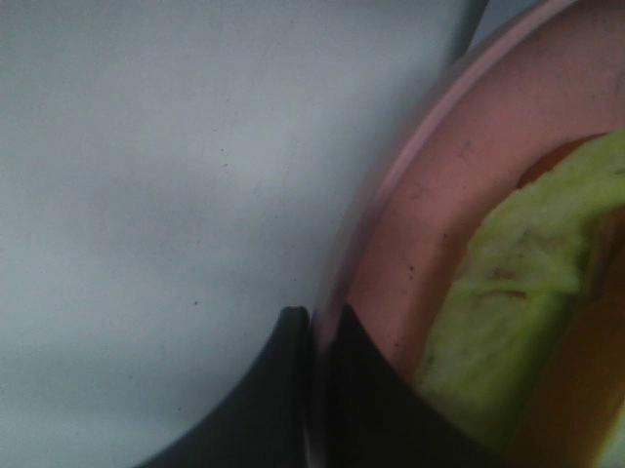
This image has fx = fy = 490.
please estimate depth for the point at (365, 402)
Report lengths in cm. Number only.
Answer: 7.6
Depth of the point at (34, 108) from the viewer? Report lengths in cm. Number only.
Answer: 17.1
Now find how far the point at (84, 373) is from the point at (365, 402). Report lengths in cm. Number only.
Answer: 16.2
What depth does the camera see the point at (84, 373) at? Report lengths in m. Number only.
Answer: 0.199
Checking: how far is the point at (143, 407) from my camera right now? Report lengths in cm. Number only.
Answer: 21.1
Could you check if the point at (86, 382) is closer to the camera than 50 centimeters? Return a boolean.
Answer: true
